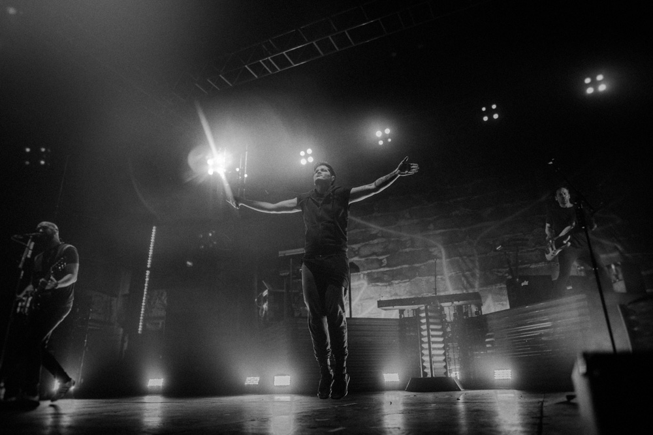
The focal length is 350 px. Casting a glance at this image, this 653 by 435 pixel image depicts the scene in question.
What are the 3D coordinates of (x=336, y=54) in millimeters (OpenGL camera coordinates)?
(212, 3421, -7305)

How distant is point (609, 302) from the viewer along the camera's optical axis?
12.7 feet

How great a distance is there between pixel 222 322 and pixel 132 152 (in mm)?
5061

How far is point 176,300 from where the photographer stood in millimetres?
8758

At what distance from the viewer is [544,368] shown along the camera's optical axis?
4.38 meters

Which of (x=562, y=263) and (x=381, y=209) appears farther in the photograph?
(x=381, y=209)

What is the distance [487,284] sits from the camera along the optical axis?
6.91 metres

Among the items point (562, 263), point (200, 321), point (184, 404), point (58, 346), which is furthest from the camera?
point (200, 321)

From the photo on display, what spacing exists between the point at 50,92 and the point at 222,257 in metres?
5.12

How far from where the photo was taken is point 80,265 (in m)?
8.57

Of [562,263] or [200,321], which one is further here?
[200,321]

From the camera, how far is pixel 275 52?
6.75m

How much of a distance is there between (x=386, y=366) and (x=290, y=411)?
3.45 meters

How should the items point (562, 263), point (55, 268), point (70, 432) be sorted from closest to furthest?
point (70, 432), point (55, 268), point (562, 263)

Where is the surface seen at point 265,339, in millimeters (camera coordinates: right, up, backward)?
(-1099, -2198, -6273)

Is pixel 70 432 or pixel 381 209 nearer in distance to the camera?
pixel 70 432

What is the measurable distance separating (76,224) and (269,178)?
4.77m

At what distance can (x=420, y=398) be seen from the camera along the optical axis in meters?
3.17

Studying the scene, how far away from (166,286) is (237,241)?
2395mm

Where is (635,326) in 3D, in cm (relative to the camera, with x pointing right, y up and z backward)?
(229, -81, -258)

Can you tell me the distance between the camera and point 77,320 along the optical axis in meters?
7.37

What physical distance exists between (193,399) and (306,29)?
20.2 ft

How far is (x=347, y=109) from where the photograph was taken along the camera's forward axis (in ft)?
28.5
